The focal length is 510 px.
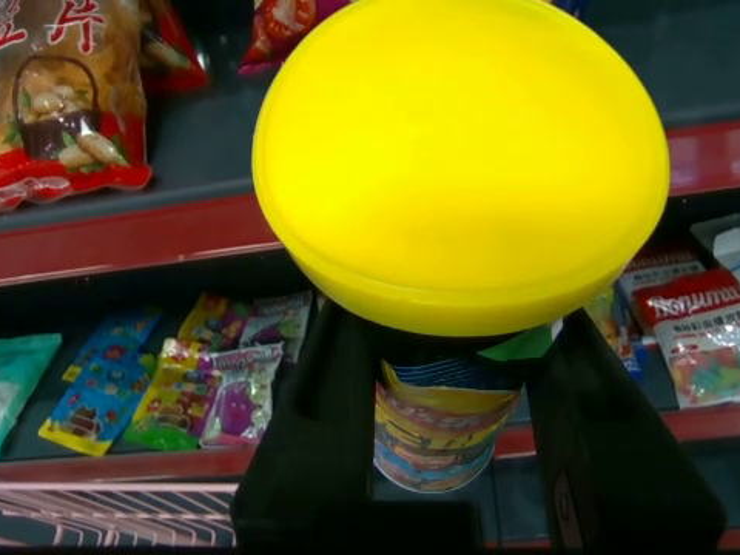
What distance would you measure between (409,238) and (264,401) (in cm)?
66.0

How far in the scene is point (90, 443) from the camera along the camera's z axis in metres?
0.709

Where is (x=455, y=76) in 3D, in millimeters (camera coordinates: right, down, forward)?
(13, -30, 75)

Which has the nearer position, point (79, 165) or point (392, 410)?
point (392, 410)

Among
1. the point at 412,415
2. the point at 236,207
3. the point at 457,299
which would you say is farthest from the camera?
the point at 236,207

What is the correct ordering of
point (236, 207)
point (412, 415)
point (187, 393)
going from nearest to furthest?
1. point (412, 415)
2. point (236, 207)
3. point (187, 393)

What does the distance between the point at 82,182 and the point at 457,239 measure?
37.8 cm

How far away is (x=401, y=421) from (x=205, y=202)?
26.5cm

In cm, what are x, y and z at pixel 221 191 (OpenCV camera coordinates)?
(-9.6, -5.6, 33.9)

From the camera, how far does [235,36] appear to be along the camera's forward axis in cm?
50.5

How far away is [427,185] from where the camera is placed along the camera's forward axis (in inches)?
2.75

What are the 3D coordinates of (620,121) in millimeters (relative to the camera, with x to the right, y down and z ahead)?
(37, -23, 70)

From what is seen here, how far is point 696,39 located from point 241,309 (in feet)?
2.286

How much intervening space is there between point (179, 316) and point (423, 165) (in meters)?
0.847

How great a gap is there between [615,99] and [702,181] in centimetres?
26.2

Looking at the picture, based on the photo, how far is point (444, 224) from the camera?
0.067m

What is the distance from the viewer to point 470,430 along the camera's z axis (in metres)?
0.113

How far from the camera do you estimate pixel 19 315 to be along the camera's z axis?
92.8cm

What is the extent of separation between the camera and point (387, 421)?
0.396 ft

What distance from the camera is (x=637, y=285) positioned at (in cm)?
65.5

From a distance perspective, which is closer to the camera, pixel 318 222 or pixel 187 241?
pixel 318 222

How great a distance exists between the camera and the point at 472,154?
0.070 metres
